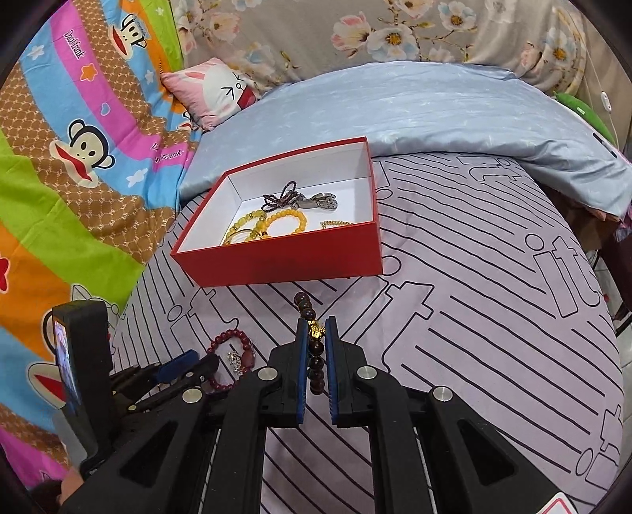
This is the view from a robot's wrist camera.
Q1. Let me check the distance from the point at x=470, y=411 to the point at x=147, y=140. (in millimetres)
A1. 843

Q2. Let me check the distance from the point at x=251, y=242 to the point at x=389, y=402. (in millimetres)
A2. 182

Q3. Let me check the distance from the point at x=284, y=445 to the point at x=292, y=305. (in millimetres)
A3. 132

